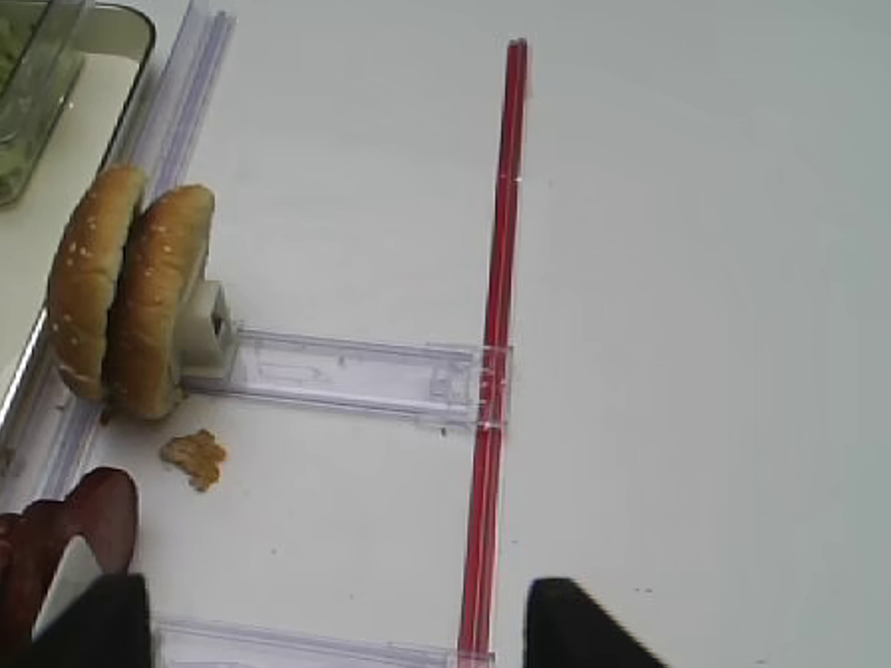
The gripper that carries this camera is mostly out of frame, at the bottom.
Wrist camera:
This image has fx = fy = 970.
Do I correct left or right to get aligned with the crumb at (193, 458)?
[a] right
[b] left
b
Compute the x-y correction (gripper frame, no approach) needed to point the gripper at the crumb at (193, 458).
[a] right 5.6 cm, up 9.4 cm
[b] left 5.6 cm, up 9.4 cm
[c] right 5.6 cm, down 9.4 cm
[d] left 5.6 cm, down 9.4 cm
d
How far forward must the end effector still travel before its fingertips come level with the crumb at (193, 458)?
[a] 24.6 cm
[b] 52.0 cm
a
